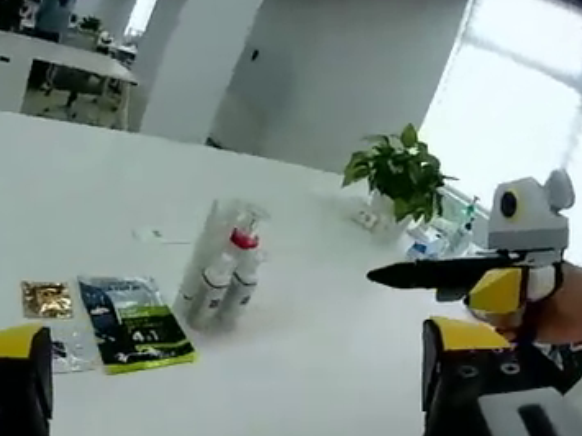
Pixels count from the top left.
[request] the camera and pixel (297, 236) less than 6.3 ft apart? True or false?
[reply] true
[request] If you measured from the camera, would the potted plant at (405, 169) or the green-and-black sachet at (130, 323) be closer? Use a full sentence.
[reply] From the camera's viewpoint, the closer of the potted plant at (405, 169) and the green-and-black sachet at (130, 323) is the green-and-black sachet.
[request] How much farther into the scene does the white pillar at (209, 18) lie than the small gold sachet at (46, 297) (feet)? Use a full sentence.
[reply] How much farther the white pillar at (209, 18) is than the small gold sachet at (46, 297) from the camera: 6.7 ft.
[request] depth from camera for pixel (464, 97)
In feet, please. Use a full sentence.
[reply] Pixel (464, 97) appears at a camera distance of 7.5 ft.
[request] Is pixel (297, 61) or is pixel (143, 99) the farther one from the camera? Use a full sentence.
[reply] Between pixel (297, 61) and pixel (143, 99), the greater distance from the camera belongs to pixel (297, 61).
